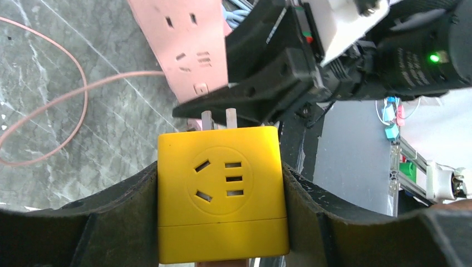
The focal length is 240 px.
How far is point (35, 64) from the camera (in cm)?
25.4
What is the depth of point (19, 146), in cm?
24.0
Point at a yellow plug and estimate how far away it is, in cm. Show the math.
Location: (220, 167)
Edge pixels: (157, 190), (281, 180)
Span in pixels = √((281 - 157)² + (190 - 180)²) = 124 px
Physical span ≈ 5.7 cm
Distance = focal length × physical span / span in pixels = 240 × 5.7 / 124 = 11.0 cm
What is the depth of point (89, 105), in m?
0.281
